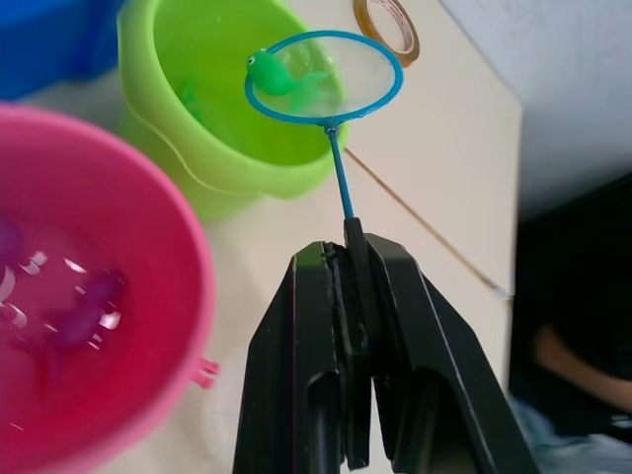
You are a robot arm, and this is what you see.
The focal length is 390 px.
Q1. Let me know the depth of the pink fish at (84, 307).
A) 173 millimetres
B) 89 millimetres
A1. A) 173 millimetres

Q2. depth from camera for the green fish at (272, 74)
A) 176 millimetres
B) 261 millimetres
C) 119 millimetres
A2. A) 176 millimetres

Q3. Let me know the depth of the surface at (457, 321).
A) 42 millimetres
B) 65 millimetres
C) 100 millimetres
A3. B) 65 millimetres

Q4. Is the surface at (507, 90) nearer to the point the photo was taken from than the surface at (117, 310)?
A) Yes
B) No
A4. B) No

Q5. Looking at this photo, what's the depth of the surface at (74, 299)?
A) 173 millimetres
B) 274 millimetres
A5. A) 173 millimetres

